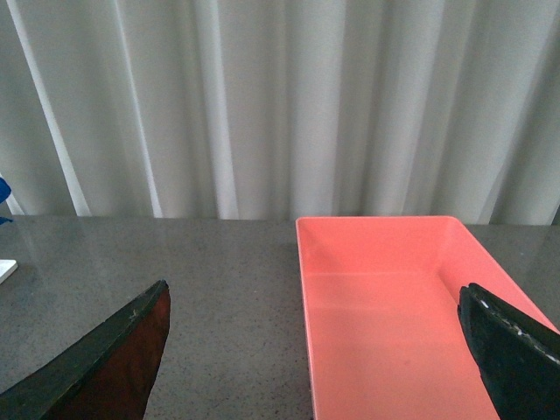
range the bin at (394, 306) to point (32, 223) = 0.699m
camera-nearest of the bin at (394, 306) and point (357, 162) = the bin at (394, 306)
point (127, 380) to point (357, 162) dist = 0.643m
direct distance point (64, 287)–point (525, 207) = 0.863m
